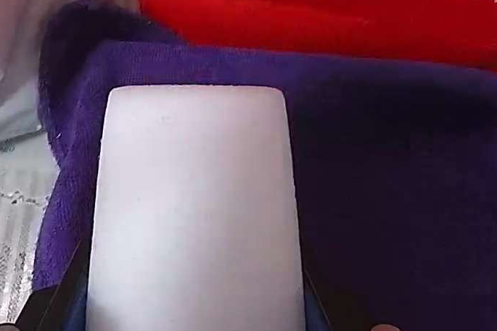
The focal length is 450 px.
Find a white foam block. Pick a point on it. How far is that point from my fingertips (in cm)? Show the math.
Where the fingertips would meet: at (193, 253), depth: about 13.1 cm
White foam block: at (194, 242), depth: about 9.7 cm
Ahead = object depth - fingertip depth = 9.7 - 13.1 = -3.4 cm
Right of the fingertips: about 0.0 cm
Down from the fingertips: about -1.1 cm
Total distance = sqrt(ahead^2 + right^2 + down^2) = sqrt((-3.4)^2 + 0.0^2 + (-1.1)^2) = 3.6 cm
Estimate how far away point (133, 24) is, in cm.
18.7
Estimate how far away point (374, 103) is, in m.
0.191
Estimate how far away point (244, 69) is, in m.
0.182
